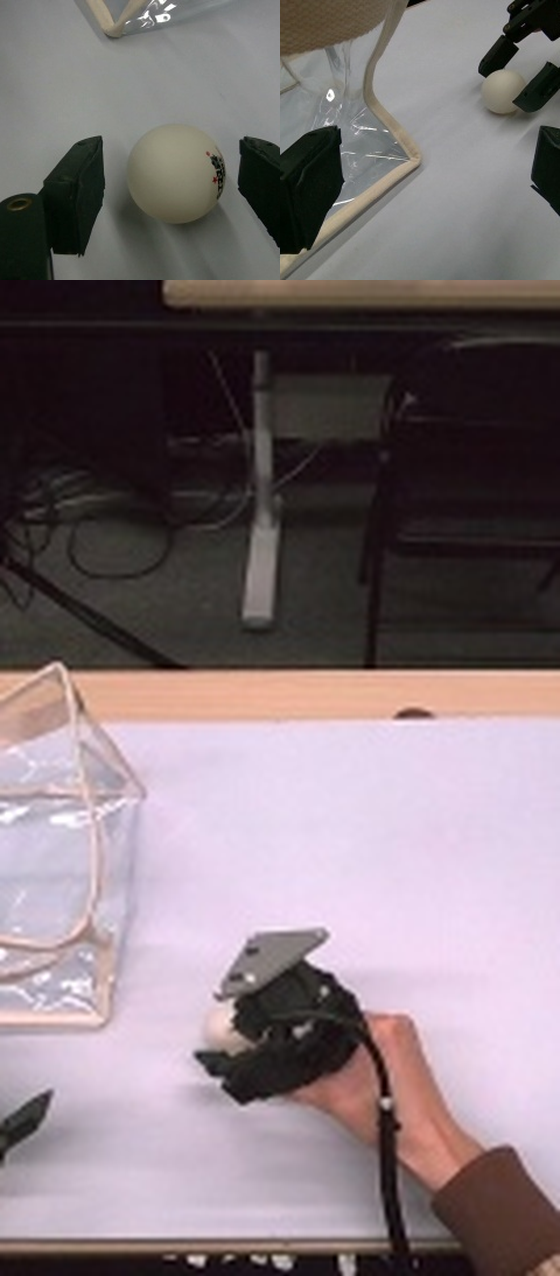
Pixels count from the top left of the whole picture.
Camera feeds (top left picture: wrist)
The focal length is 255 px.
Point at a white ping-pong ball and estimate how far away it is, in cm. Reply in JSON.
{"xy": [176, 173], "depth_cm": 8.6}
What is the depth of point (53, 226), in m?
0.065
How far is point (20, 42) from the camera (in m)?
0.161
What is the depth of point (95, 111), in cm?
13.9
